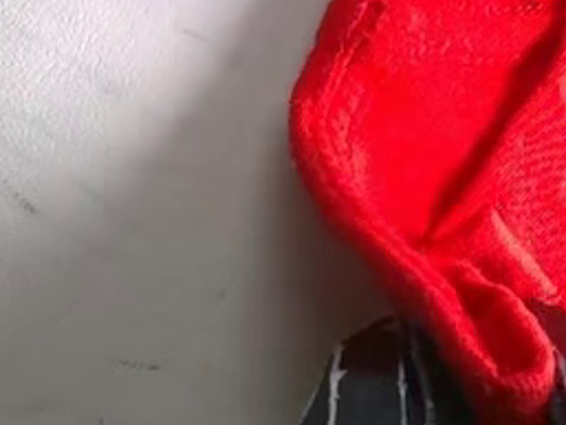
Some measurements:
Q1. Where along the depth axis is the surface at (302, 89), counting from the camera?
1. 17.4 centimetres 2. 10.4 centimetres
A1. 2

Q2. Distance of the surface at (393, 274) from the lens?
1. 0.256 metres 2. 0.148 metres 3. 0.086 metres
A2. 3

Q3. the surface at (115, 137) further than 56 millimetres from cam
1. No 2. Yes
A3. 2

